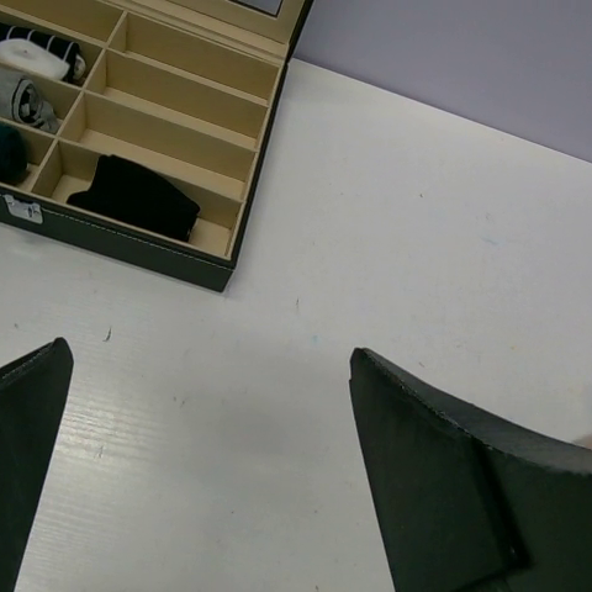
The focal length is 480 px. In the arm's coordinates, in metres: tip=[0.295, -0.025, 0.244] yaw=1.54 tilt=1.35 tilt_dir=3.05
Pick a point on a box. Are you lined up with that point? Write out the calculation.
Box: at (176, 98)
Where the gripper would land if it went straight down: (142, 460)
Gap right in the picture ≈ 0.002 m
Gap up in the picture ≈ 0.340 m
Picture right, in the arm's axes = (cos(yaw), sin(yaw)) = (cos(1.54), sin(1.54)) = (0.031, 1.000)
Picture up, in the arm's axes = (-sin(yaw), cos(yaw)) = (-1.000, 0.031)
Move = gap right * picture right + gap up * picture up = 0.002 * (0.031, 1.000) + 0.340 * (-1.000, 0.031) = (-0.340, 0.013) m
Target = tip + move = (0.295, -0.025) + (-0.340, 0.013) = (-0.045, -0.012) m
Distance to move = sqrt((-0.340)^2 + 0.013^2) = 0.340 m
Lined up (within 0.02 m)? 0.340 >= 0.02, so no
